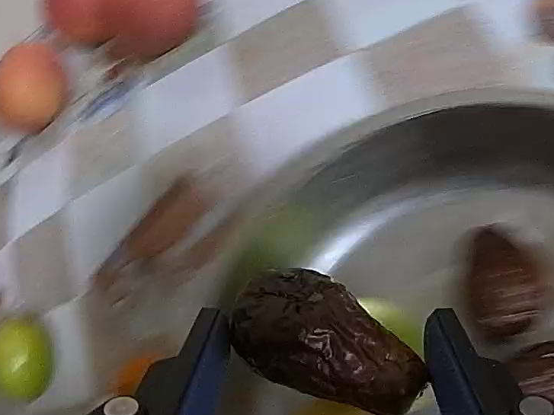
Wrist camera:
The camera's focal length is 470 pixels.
If the robot kept only the left half of the image, would the part of the metal bowl at pixel 382,207 still be visible?

no

Which side edge of the frame is the metal bowl at pixel 382,207 closest to: right or left?

right

